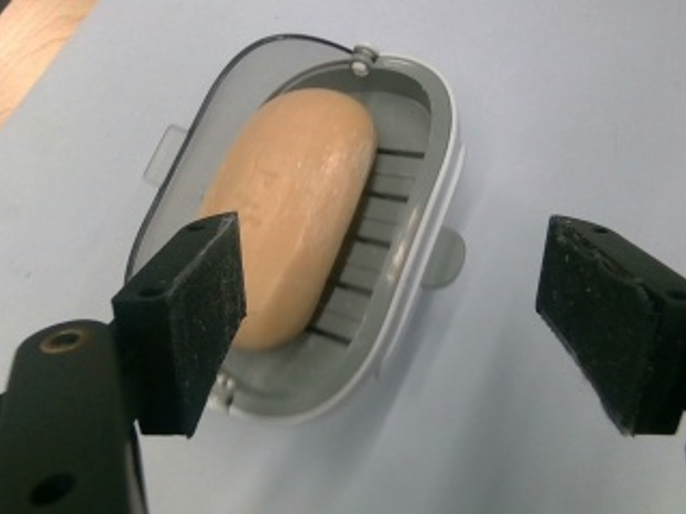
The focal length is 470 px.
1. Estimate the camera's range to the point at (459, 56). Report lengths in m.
0.211 m.
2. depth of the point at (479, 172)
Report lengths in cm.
19.9 cm.
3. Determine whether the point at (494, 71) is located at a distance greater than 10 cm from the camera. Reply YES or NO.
YES.
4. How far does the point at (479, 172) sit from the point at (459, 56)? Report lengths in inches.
2.2 in.
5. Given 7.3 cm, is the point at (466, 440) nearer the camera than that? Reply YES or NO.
NO.
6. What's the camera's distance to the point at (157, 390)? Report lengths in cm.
7.5 cm.
